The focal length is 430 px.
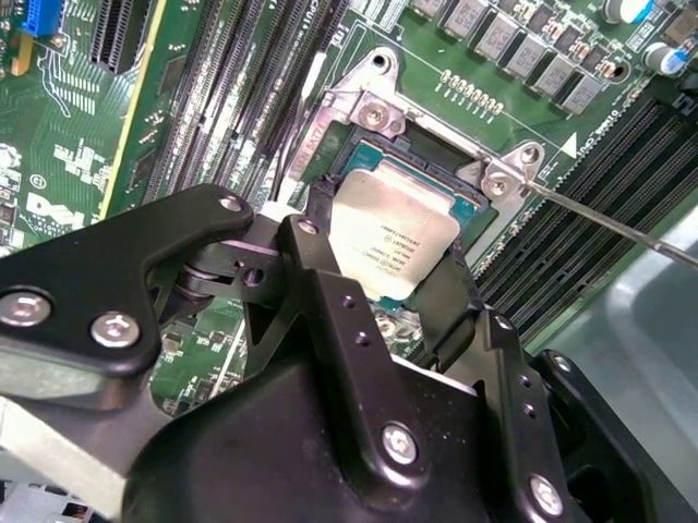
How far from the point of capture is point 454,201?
139 mm

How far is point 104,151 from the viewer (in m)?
0.139

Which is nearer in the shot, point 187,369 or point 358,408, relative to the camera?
point 358,408

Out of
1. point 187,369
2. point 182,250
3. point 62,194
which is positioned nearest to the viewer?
point 182,250

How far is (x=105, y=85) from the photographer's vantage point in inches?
5.01

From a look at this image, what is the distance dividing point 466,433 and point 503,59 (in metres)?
0.099

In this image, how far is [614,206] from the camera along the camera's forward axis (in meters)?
0.146

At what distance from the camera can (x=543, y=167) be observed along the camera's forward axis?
0.140m

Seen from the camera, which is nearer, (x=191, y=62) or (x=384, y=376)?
(x=384, y=376)

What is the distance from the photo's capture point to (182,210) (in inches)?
3.68

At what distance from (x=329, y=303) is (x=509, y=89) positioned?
90 mm

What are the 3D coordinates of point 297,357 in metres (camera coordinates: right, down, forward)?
(-0.009, 0.018, 0.077)

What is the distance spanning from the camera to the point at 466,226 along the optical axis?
150 mm

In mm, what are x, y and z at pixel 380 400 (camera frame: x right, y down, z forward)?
(5, 22, 67)

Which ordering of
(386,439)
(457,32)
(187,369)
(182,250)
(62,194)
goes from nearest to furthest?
(386,439) < (182,250) < (457,32) < (62,194) < (187,369)

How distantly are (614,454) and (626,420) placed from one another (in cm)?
6.4

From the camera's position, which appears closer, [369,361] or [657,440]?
[369,361]

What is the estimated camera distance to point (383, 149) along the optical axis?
133 mm

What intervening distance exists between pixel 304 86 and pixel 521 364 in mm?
96

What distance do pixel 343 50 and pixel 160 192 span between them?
0.074 m

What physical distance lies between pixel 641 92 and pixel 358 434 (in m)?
0.131

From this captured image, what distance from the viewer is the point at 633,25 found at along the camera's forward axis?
11.7 cm

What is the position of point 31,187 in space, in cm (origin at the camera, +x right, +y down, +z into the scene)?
(-10.8, -2.4, 14.6)
